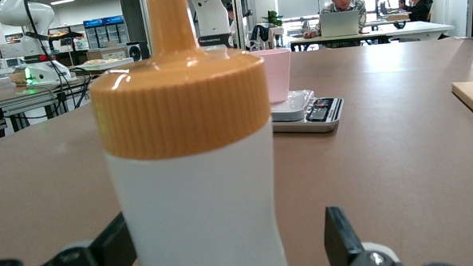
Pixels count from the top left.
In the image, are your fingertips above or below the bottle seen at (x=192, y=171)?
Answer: Below
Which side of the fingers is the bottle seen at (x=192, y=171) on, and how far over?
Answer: Left: 0.007 m
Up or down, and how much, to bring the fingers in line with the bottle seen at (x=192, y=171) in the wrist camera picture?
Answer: Up: 0.050 m
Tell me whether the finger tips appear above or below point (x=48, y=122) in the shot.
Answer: Below
